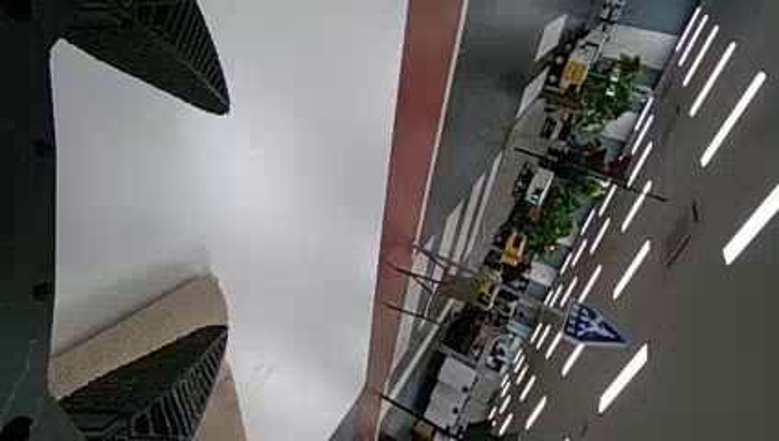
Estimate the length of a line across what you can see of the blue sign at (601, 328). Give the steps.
True span ≈ 45.6 cm
Opposite edges: (565, 320), (623, 334)
Apparent span = √((623 - 565)² + (334 - 320)²) = 60 px
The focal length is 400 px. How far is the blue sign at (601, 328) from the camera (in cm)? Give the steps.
Distance from the camera = focal length × true span / apparent span = 400 × 45.6 / 60 = 304.0 cm
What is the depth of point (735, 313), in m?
3.338
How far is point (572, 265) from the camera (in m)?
9.467
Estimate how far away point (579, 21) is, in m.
7.738
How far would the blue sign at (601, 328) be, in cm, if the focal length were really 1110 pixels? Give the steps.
Distance from the camera = focal length × true span / apparent span = 1110 × 45.6 / 60 = 843.6 cm
